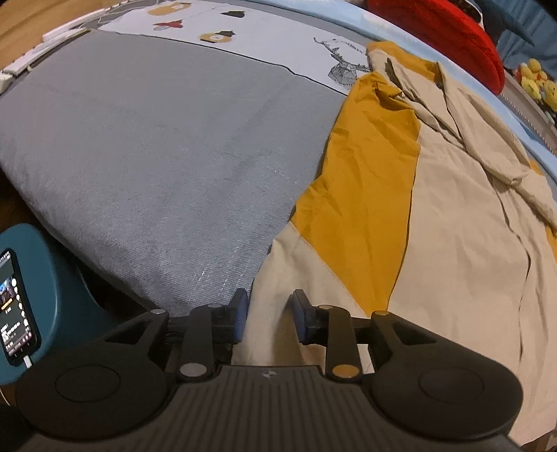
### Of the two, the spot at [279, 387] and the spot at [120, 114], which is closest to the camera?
The spot at [279, 387]

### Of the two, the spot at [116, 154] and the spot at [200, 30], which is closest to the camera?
The spot at [116, 154]

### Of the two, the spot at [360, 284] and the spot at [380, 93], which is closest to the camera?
The spot at [360, 284]

